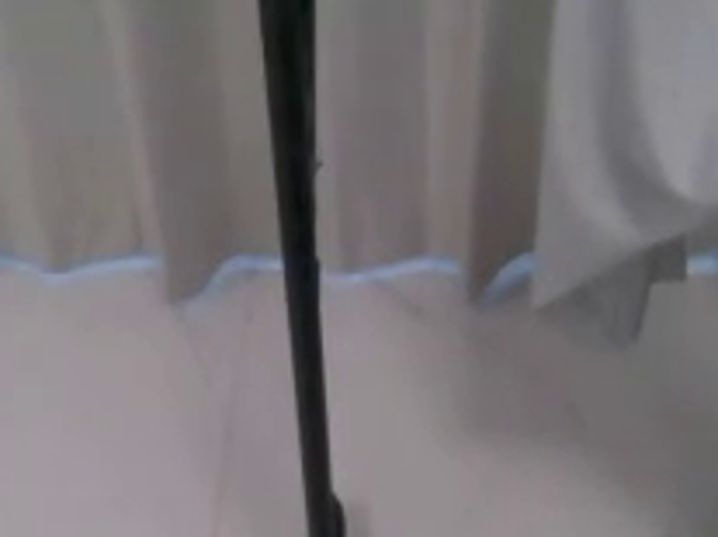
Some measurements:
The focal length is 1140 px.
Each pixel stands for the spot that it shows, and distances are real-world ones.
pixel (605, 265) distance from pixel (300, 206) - 0.30 metres.
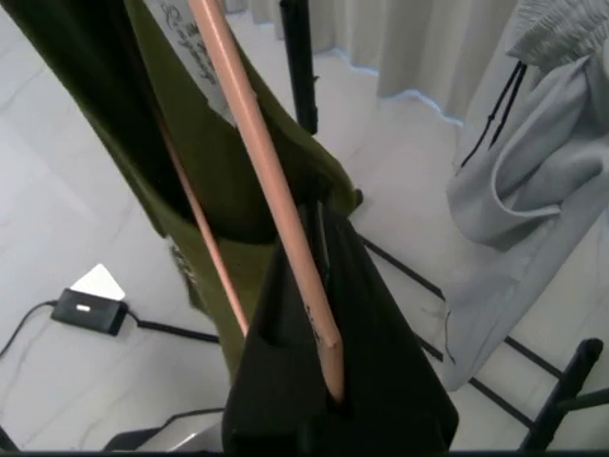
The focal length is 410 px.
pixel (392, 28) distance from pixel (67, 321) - 1.34 metres.
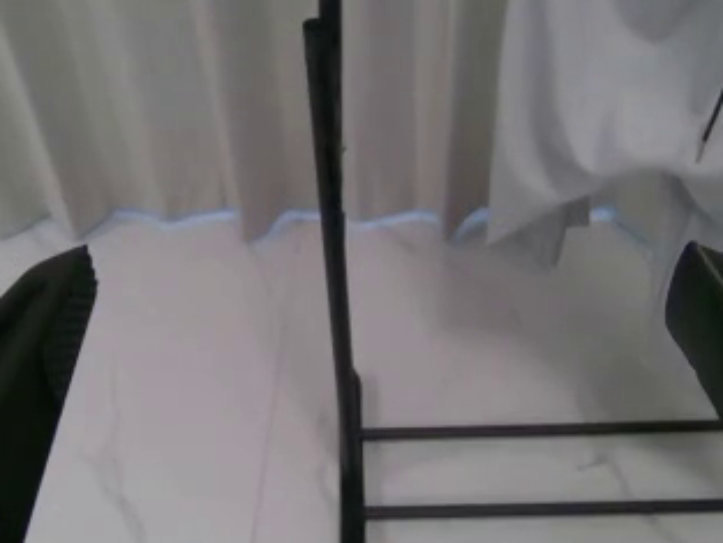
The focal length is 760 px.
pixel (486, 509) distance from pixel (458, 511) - 0.04 metres.
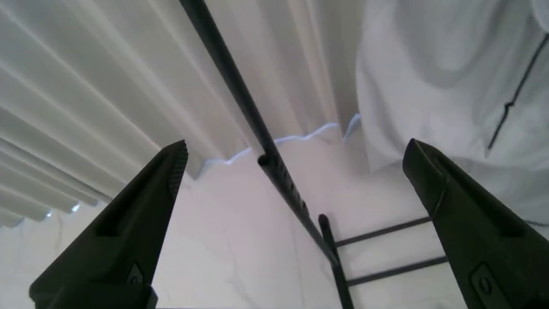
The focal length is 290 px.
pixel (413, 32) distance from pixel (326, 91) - 0.77 metres.
